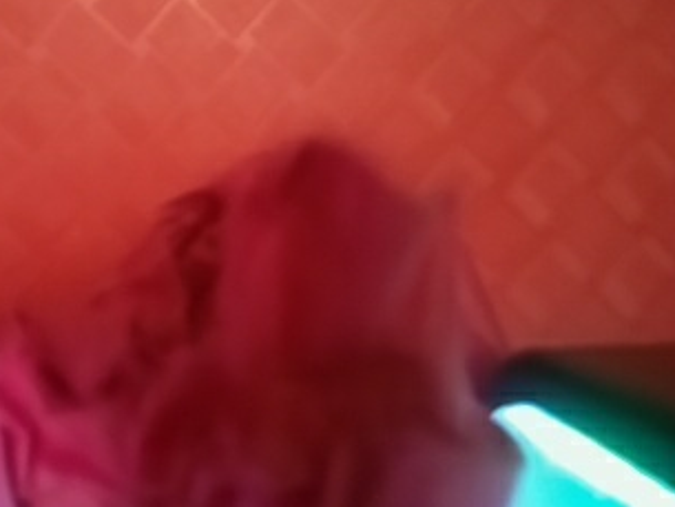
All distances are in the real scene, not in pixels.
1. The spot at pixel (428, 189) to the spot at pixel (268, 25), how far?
1.1 inches
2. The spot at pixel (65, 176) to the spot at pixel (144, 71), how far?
0.6 inches
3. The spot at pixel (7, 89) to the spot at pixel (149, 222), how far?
0.9 inches
